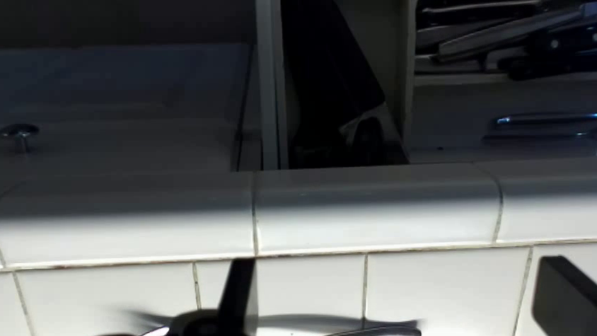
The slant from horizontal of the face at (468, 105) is 10°.
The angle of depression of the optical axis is 69°.
